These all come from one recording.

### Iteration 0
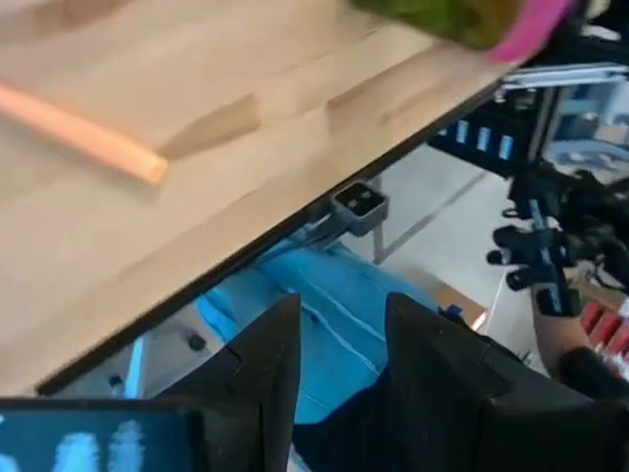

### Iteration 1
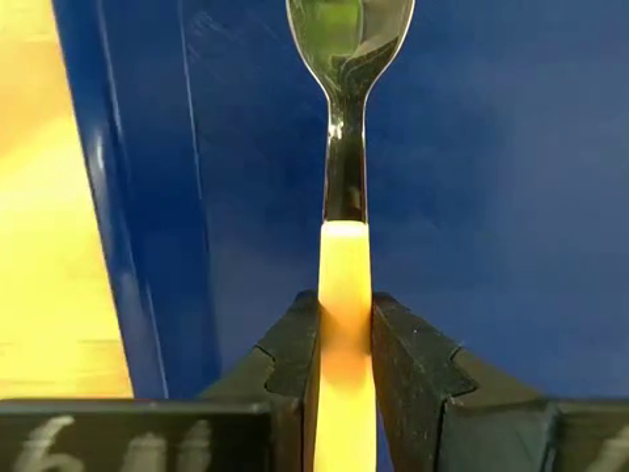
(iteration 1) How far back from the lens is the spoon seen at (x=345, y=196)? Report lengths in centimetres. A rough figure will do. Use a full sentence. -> The distance from the camera to the spoon seen at (x=345, y=196) is 9 centimeters.
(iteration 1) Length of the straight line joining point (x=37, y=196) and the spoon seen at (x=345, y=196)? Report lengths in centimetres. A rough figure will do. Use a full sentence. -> Going straight from point (x=37, y=196) to the spoon seen at (x=345, y=196) covers 9 centimeters.
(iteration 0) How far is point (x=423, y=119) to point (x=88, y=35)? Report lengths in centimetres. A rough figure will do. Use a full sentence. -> A string stretched from point (x=423, y=119) to point (x=88, y=35) would measure 37 centimeters.
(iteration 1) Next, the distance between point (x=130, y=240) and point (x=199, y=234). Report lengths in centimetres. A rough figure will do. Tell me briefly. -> Straight-line distance, point (x=130, y=240) to point (x=199, y=234): 2 centimeters.
